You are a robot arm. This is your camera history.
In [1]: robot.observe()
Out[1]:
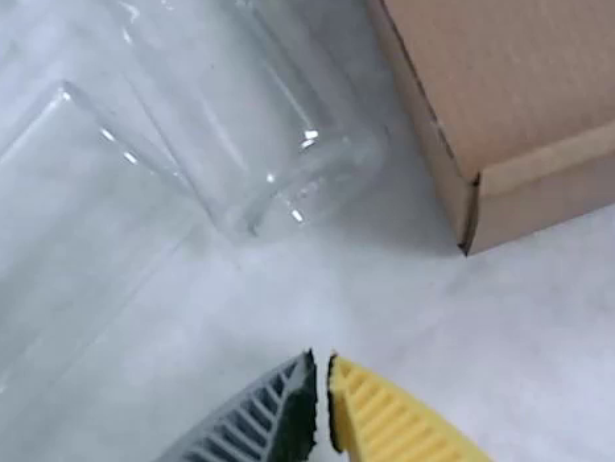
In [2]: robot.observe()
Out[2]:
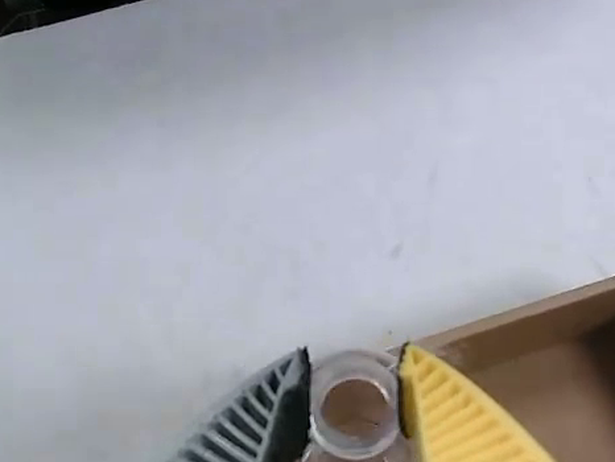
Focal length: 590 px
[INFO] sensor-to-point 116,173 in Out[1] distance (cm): 18.3
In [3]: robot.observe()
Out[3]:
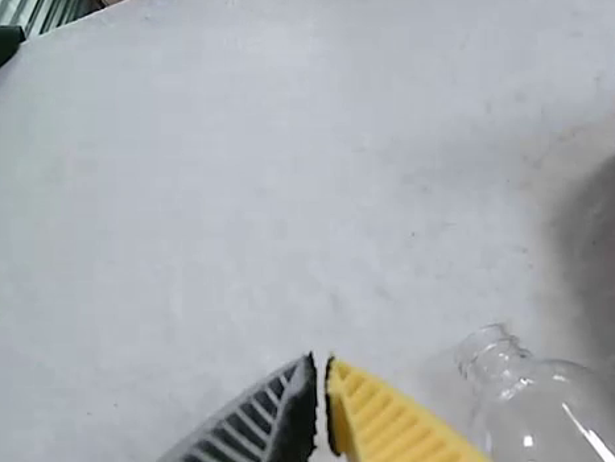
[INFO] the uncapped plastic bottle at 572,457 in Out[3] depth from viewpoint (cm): 16.0
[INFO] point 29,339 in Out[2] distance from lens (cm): 26.4
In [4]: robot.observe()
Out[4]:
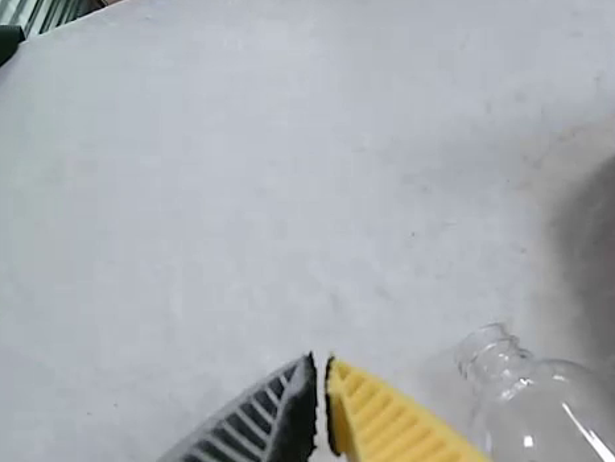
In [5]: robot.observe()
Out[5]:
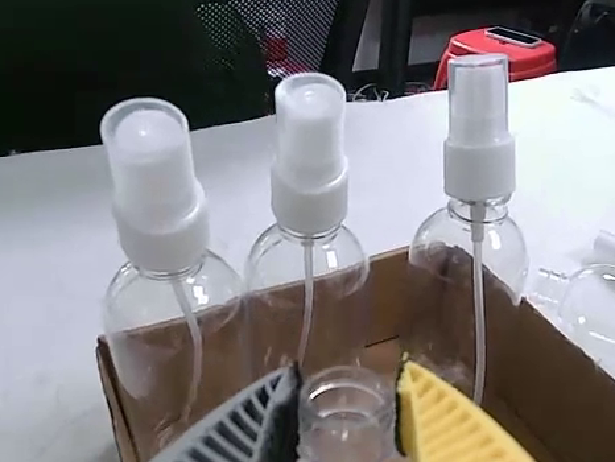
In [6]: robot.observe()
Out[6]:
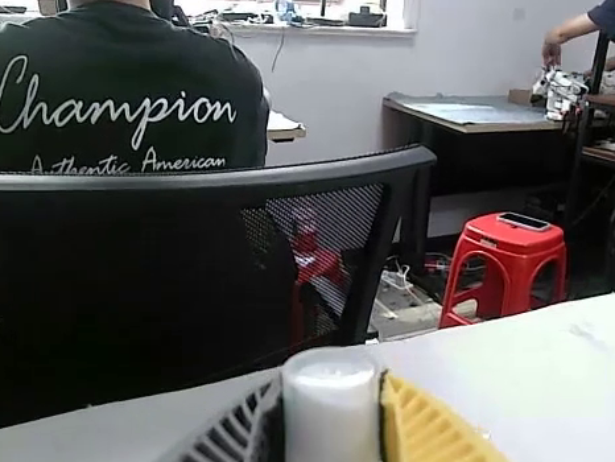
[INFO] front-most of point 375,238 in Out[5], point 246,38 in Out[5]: point 375,238 in Out[5]
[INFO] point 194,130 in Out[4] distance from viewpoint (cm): 33.9
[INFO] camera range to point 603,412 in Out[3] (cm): 16.4
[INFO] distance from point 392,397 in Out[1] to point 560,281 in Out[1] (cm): 7.1
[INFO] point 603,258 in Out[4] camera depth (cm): 19.5
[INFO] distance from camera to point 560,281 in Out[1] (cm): 15.9
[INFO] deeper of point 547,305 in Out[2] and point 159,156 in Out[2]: point 159,156 in Out[2]
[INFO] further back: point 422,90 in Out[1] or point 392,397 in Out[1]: point 422,90 in Out[1]
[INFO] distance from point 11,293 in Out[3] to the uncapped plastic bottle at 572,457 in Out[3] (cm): 27.5
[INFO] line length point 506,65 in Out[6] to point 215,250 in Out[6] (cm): 248.4
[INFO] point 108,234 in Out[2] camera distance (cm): 28.6
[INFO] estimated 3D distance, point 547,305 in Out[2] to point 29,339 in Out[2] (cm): 21.2
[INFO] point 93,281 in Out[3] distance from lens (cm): 29.6
